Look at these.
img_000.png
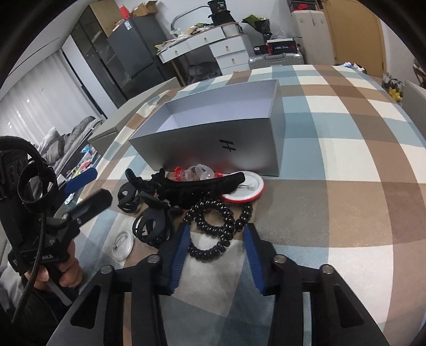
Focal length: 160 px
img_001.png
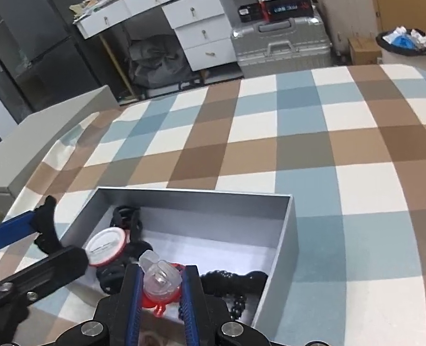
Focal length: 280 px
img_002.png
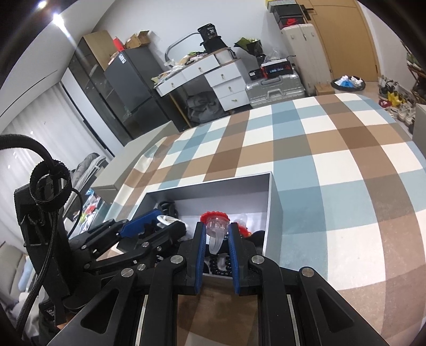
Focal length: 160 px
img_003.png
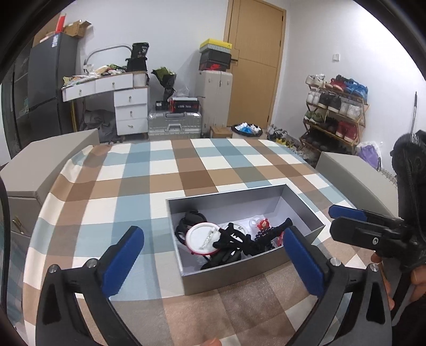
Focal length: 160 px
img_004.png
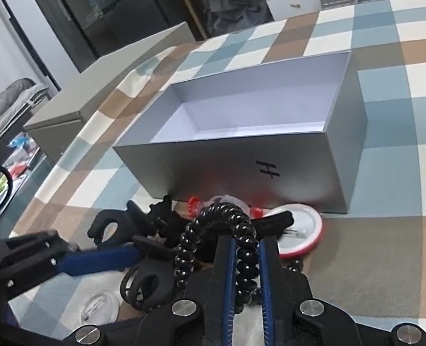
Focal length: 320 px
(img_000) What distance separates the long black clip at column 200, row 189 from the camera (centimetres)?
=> 14.1
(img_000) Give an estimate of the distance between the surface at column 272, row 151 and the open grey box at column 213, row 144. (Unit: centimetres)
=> 5.2
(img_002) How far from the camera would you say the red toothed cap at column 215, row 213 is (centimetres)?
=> 12.7
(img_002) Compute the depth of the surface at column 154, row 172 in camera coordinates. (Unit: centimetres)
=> 43.4
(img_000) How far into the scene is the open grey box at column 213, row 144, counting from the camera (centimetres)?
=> 14.5
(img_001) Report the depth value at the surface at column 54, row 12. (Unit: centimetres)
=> 147.9
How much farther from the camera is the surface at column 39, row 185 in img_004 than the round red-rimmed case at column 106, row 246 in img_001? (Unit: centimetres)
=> 66.2
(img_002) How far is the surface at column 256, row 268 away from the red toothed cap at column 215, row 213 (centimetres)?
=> 6.1
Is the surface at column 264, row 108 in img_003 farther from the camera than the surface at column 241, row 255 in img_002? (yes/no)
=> yes
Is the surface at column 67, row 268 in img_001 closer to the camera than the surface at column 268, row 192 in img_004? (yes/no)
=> yes
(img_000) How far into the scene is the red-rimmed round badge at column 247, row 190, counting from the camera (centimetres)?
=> 13.5
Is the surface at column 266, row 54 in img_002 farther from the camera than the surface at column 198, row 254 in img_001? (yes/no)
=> yes
